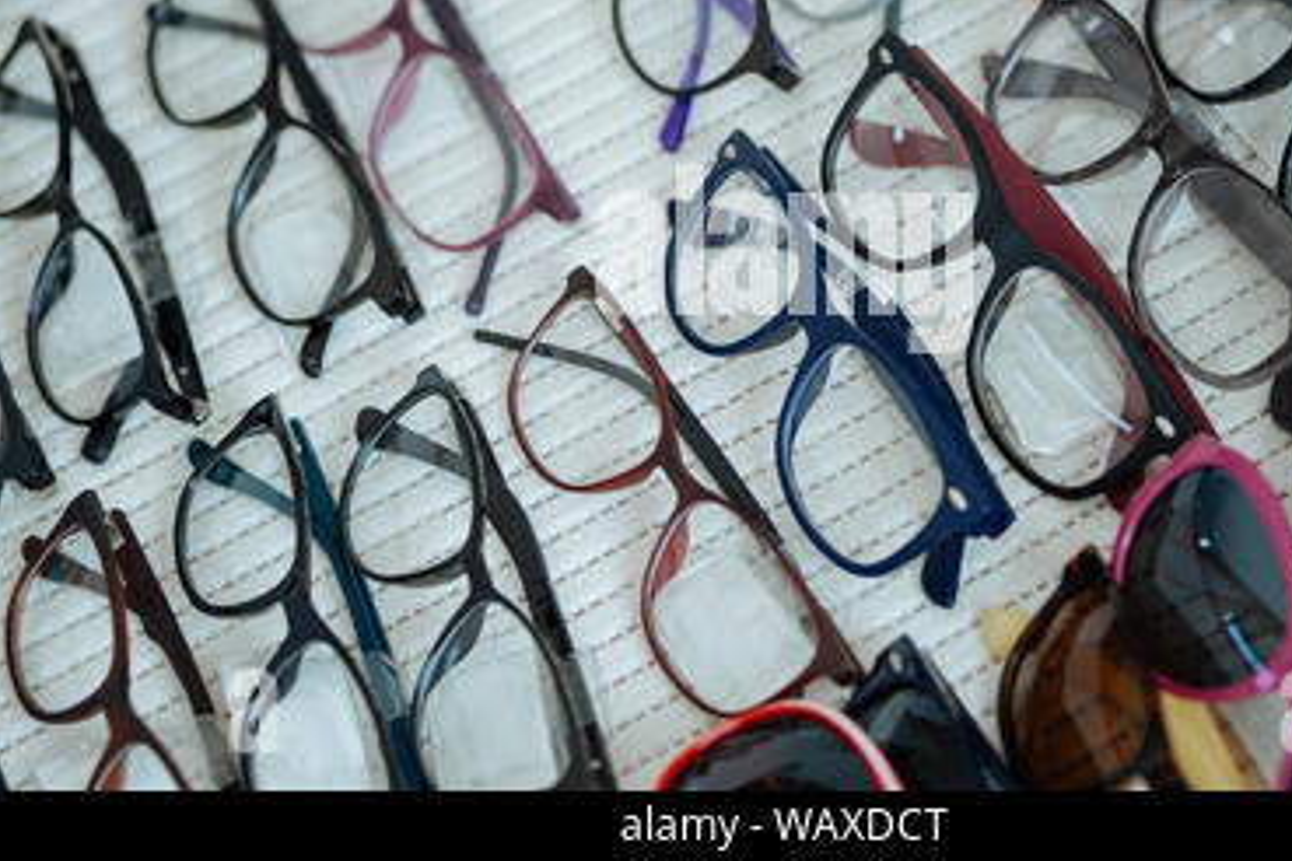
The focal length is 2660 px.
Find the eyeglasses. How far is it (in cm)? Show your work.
Position in the image: (1031, 295)
Endpoints: (863, 75), (1139, 474)
Size in pixels = sqrt((1139 - 863)^2 + (474 - 75)^2) = 485 px
True size: about 13.6 cm
Distance = focal length * true size / size in pixels = 2660 * 13.6 / 485 = 74.6 cm
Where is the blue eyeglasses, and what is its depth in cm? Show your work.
Position in the image: (835, 379)
Endpoints: (709, 176), (957, 593)
Size in pixels = sqrt((957 - 709)^2 + (593 - 176)^2) = 485 px
True size: about 13.6 cm
Distance = focal length * true size / size in pixels = 2660 * 13.6 / 485 = 74.6 cm
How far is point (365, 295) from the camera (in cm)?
77.3
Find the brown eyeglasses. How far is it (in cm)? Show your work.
Position in the image: (709, 530)
Endpoints: (547, 316), (793, 694)
Size in pixels = sqrt((793 - 547)^2 + (694 - 316)^2) = 451 px
True size: about 12.5 cm
Distance = focal length * true size / size in pixels = 2660 * 12.5 / 451 = 73.7 cm
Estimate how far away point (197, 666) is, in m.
0.74
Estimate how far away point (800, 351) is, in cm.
76.1
